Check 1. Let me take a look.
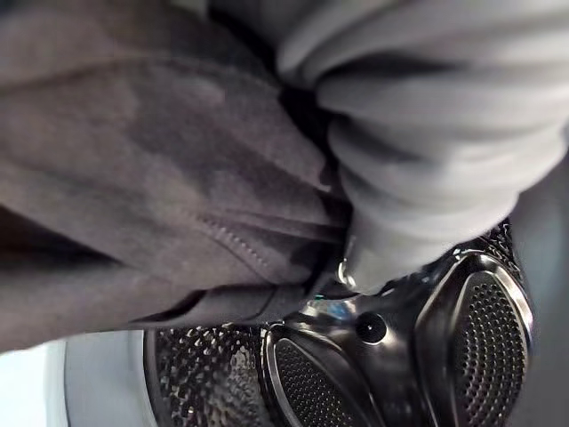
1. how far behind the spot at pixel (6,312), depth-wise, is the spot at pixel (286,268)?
1.2 inches
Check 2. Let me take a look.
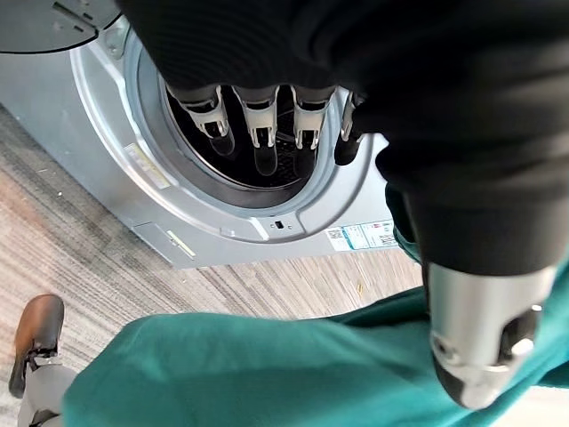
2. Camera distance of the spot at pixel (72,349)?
21.8 inches
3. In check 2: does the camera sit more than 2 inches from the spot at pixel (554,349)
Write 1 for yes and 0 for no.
1
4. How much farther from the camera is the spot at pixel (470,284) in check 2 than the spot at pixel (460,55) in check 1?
0.8 inches
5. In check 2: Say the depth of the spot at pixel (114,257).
24.9 inches
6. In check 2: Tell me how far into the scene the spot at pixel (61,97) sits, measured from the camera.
16.5 inches
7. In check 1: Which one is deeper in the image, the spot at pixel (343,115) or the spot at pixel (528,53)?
The spot at pixel (343,115)
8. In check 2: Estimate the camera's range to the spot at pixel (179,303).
29.7 inches
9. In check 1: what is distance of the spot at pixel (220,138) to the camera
2.6 inches
